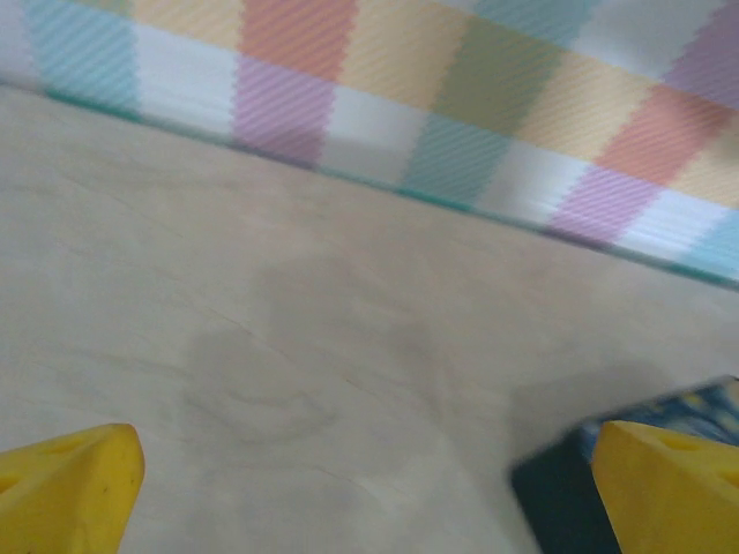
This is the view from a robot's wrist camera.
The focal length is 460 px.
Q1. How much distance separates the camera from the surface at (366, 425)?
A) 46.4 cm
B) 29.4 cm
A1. B

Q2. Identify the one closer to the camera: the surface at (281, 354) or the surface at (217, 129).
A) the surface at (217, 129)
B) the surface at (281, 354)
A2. B

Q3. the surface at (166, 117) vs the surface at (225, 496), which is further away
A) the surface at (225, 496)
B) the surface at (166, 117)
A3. B

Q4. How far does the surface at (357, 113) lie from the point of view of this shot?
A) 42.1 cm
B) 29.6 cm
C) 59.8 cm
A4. A

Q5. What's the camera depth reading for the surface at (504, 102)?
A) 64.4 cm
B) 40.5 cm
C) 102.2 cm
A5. B

